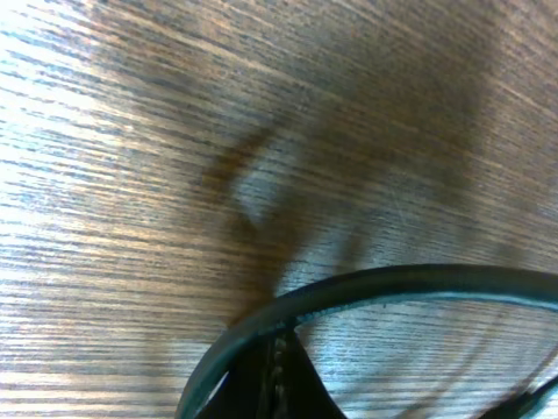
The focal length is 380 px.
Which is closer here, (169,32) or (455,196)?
(169,32)

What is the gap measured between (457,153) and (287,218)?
0.041 m

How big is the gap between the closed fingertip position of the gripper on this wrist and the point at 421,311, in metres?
0.047

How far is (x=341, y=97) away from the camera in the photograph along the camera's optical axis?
68mm

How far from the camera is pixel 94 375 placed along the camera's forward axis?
85mm

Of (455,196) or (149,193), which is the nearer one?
(149,193)

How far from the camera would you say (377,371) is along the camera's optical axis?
0.123 metres

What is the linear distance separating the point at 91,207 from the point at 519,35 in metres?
0.086

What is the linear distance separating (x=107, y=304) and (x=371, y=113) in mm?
65

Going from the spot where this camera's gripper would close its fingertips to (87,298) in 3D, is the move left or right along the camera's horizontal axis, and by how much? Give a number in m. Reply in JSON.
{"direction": "left", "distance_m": 0.036}

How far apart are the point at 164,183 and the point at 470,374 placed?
14.2cm

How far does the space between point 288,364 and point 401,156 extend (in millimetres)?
48

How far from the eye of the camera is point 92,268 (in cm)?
7.1

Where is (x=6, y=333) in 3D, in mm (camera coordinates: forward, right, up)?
(72, -53, -24)

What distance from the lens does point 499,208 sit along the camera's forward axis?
0.324 feet

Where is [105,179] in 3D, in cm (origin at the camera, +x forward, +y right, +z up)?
(6.3, -2.9, 0.5)

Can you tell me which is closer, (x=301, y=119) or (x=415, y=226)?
(x=301, y=119)

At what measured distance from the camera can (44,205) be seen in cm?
6.2

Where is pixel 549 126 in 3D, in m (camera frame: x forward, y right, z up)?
(0.088, 0.064, 0.020)

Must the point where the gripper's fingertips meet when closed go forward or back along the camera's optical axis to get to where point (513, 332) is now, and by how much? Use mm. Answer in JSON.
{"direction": "forward", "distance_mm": 44}

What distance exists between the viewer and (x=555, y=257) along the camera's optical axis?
0.121m

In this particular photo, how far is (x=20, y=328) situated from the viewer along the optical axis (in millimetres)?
73

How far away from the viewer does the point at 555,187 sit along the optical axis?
10.1cm

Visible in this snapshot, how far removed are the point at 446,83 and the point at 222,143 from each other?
4.5 centimetres

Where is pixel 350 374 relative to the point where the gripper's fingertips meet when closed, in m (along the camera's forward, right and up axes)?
(0.024, 0.024, -0.018)
